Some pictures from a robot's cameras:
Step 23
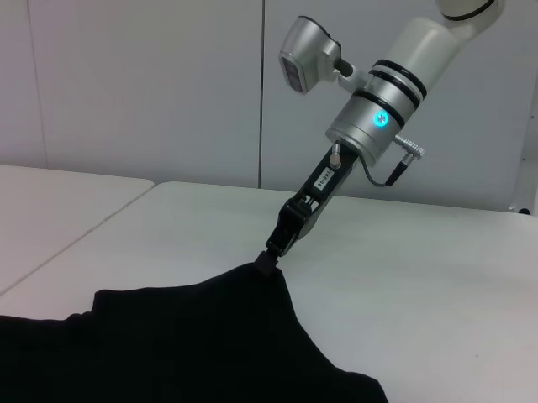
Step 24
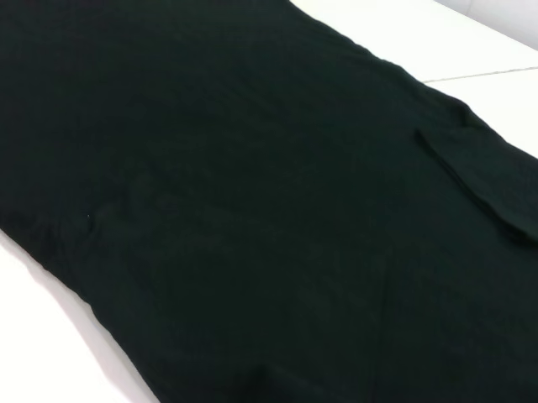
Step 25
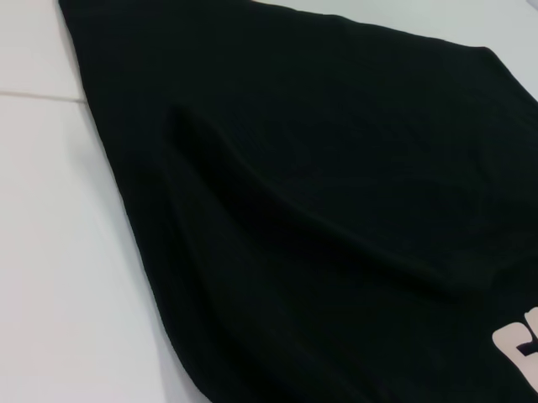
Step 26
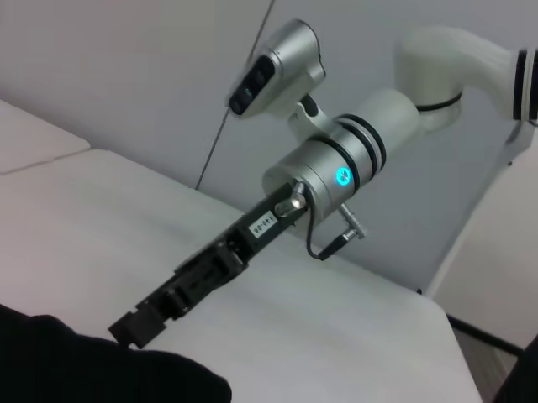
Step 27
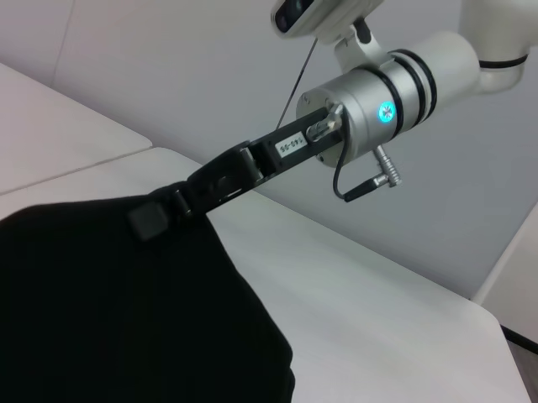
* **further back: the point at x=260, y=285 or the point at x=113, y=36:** point at x=113, y=36
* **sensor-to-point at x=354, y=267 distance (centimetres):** 67.3
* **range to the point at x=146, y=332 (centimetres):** 36.6
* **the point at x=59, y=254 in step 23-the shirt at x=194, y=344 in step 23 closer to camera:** shirt at x=194, y=344 in step 23
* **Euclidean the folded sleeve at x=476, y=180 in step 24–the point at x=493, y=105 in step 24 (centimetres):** 20.8
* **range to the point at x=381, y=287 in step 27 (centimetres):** 64.9
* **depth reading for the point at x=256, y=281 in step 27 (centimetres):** 53.5
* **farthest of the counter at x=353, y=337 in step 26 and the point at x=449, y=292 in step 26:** point at x=449, y=292 in step 26
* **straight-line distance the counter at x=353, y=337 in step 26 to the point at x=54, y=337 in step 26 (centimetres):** 30.9
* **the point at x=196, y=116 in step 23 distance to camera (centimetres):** 77.8
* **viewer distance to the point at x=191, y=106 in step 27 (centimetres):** 77.8
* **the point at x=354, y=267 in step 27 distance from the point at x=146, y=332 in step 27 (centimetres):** 36.7
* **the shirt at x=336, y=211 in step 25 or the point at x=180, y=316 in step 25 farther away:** shirt at x=336, y=211 in step 25
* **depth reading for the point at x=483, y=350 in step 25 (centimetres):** 28.1
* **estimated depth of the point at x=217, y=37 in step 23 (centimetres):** 72.9
